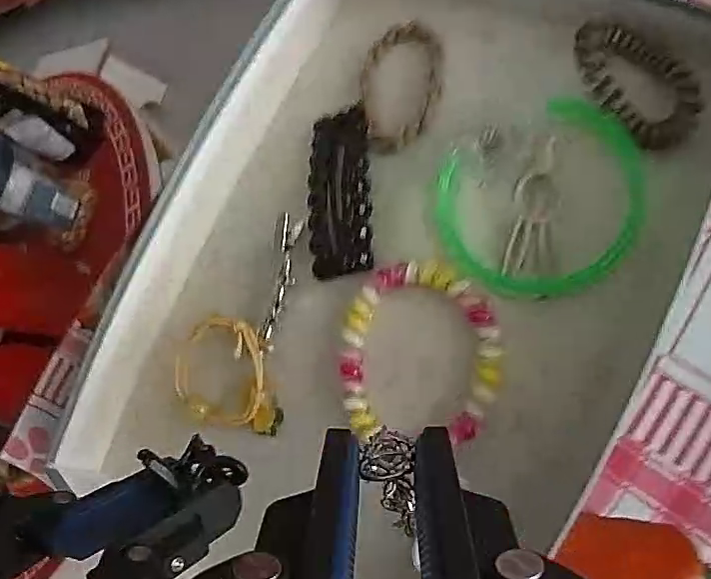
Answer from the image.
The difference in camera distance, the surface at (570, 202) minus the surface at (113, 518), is 3 cm.
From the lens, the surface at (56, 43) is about 148 cm away.
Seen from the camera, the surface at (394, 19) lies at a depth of 27 cm.
